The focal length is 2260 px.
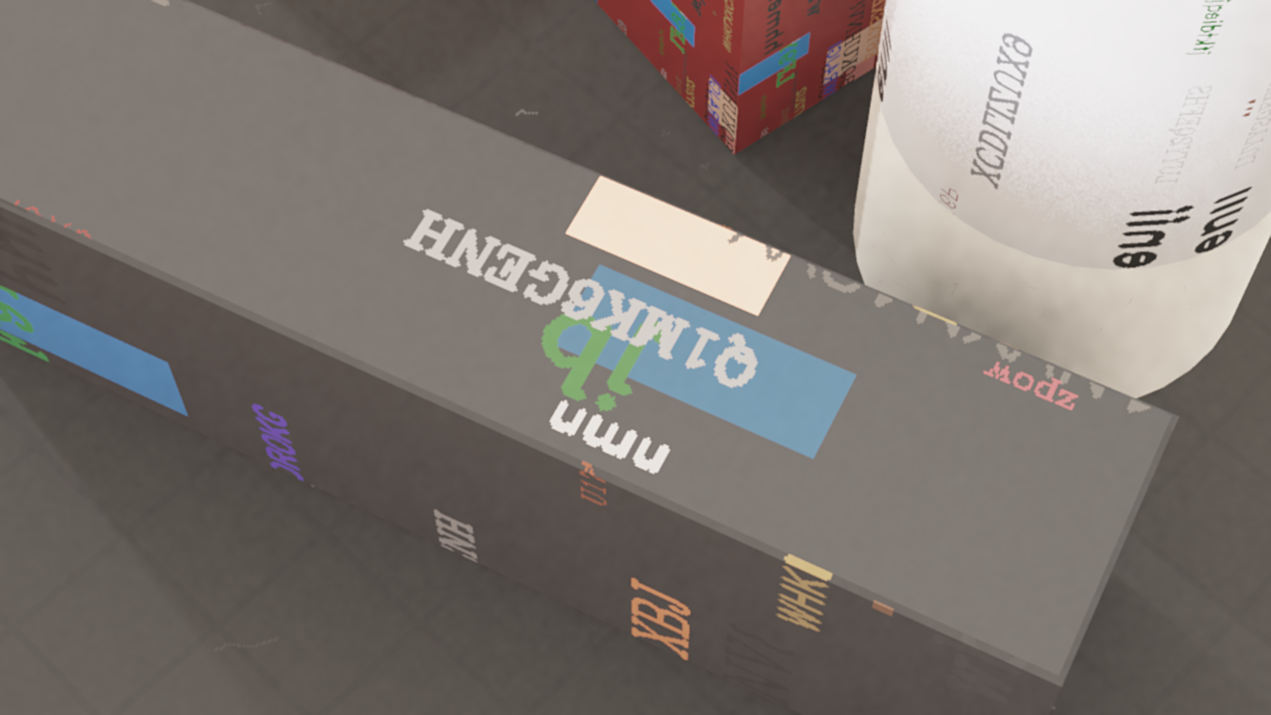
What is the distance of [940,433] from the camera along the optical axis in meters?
0.277

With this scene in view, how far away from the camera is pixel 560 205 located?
0.961ft

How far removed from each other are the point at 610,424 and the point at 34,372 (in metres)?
0.104

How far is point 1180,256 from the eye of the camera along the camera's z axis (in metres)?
0.297

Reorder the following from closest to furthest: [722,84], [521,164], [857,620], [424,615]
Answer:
[857,620], [521,164], [424,615], [722,84]

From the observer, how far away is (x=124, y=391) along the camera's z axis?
0.330 metres

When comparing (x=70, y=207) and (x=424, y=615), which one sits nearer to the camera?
(x=70, y=207)

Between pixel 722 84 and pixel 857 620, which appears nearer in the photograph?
pixel 857 620

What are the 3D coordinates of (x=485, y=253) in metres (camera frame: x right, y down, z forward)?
(-0.019, -0.013, 0.289)

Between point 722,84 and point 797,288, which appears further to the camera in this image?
point 722,84

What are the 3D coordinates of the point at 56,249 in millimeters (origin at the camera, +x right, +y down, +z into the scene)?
(-76, -14, 297)

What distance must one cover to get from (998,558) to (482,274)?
0.074 metres

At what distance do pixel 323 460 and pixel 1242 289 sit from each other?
0.134 m

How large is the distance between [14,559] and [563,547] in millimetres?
82

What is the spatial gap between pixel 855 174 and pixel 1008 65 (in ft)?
0.276

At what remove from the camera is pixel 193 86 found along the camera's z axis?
0.302 metres

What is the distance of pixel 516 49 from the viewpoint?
0.364 metres

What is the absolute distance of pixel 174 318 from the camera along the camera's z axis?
0.976 feet

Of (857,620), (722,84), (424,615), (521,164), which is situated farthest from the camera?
(722,84)

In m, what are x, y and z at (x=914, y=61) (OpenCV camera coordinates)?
(0.036, -0.038, 0.288)

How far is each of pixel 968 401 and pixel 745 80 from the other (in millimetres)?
79

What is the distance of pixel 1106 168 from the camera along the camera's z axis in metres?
0.277

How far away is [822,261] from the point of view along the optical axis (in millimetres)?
345
